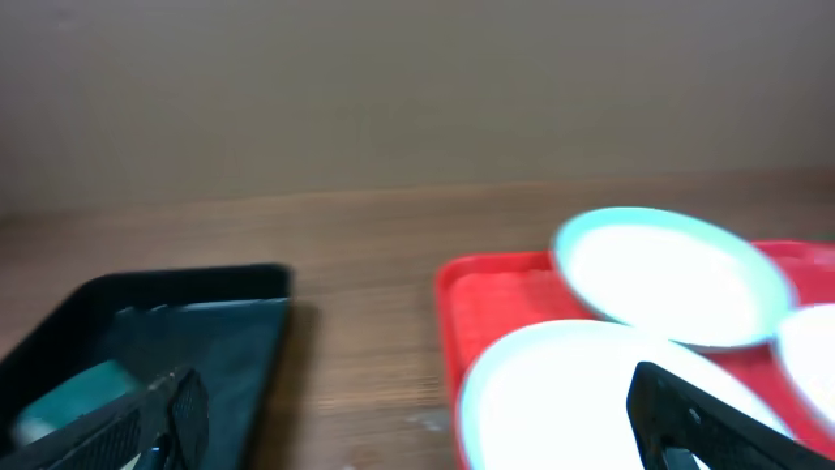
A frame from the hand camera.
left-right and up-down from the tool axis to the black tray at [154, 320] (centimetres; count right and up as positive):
(-23, -16)
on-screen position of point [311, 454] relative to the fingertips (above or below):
below
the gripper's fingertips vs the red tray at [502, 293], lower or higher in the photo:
lower
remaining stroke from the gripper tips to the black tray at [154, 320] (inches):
9
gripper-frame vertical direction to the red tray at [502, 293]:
down
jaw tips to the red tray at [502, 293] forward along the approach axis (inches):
10
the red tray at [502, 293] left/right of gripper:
right
